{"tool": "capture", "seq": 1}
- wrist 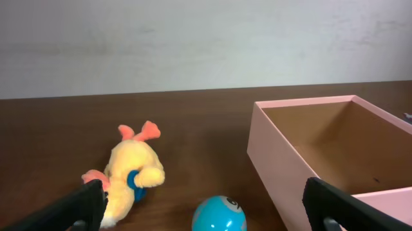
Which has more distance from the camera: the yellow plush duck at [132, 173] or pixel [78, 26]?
pixel [78, 26]
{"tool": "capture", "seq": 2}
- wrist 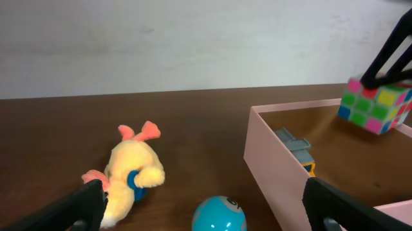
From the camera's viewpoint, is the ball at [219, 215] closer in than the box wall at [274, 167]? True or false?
true
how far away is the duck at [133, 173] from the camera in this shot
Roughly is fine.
approximately 27 centimeters
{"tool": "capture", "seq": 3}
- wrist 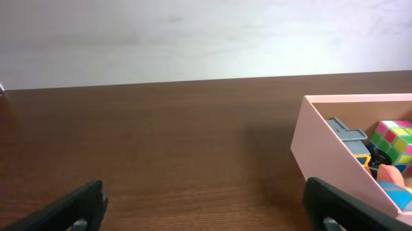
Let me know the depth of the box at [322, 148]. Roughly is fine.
approximately 26 centimeters
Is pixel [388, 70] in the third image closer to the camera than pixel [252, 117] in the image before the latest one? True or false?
false
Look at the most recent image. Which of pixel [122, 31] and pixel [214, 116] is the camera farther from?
pixel [122, 31]
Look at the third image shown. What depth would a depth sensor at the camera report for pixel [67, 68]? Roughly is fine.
approximately 58 centimeters
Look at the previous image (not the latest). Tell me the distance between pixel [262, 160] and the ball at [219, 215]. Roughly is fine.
approximately 12 centimeters
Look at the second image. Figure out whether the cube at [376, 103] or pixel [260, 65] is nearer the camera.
the cube at [376, 103]
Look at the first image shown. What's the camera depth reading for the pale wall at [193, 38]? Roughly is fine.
approximately 57 centimeters
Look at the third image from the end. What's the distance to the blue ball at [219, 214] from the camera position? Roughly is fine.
approximately 21 centimeters
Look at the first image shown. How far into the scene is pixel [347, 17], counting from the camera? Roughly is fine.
approximately 61 centimeters
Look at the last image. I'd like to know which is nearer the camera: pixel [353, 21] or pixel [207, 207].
pixel [207, 207]
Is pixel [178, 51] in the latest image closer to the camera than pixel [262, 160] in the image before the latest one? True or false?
false
